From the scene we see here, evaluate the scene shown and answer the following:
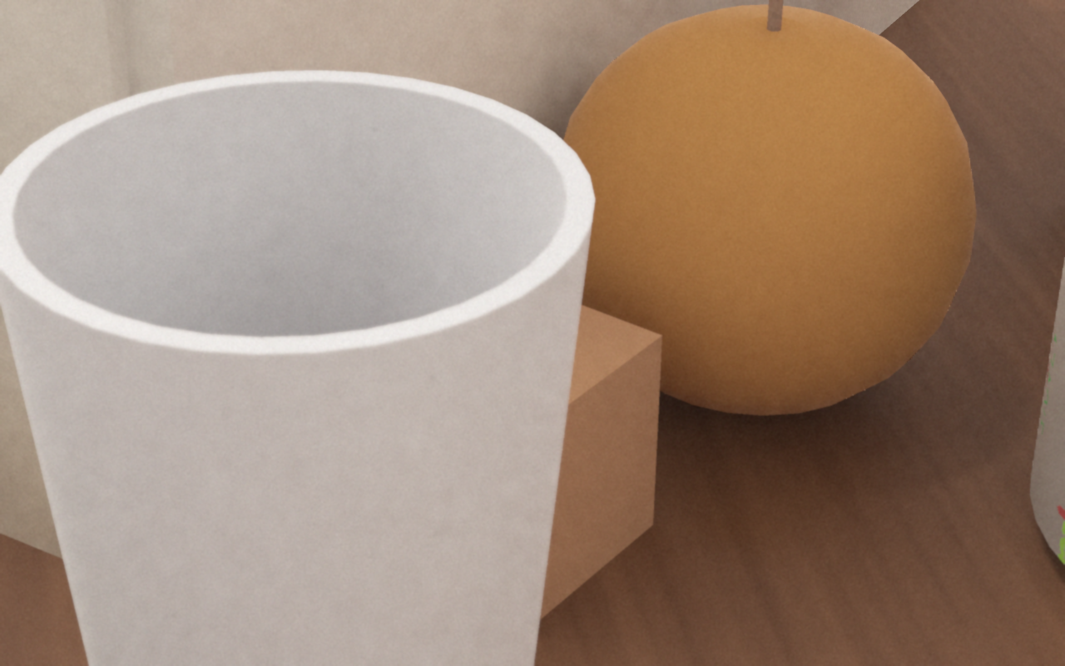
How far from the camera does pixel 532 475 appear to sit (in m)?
0.24

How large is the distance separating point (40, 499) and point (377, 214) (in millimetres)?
115

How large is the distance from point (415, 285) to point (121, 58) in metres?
0.06

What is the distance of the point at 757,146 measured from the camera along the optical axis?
36.3 centimetres

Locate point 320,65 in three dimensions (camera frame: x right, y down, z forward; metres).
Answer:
(-0.033, -0.041, 0.339)

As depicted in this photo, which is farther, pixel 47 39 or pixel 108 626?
pixel 47 39

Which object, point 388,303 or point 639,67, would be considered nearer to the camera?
point 388,303

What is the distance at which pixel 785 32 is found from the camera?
1.247ft

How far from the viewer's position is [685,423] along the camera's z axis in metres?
0.40

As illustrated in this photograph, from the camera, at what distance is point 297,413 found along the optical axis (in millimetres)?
218

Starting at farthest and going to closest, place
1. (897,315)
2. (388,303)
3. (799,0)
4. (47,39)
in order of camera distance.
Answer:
(799,0) → (897,315) → (47,39) → (388,303)

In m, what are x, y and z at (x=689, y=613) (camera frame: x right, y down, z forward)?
(0.025, 0.046, 0.355)

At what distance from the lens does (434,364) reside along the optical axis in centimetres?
22.0

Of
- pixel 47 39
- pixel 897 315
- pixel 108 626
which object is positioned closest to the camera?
pixel 108 626

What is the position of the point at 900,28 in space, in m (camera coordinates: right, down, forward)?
(0.094, -0.078, 0.562)

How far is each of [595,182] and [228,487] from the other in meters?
0.16

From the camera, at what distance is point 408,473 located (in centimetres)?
22.6

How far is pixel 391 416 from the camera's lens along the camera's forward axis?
0.22 meters

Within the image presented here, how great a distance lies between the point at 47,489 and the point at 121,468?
0.02 metres

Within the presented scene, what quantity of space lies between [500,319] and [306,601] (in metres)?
0.04

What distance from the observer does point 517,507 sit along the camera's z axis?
0.24 meters

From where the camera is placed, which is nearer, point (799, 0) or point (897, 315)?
point (897, 315)

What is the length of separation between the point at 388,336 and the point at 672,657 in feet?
0.47
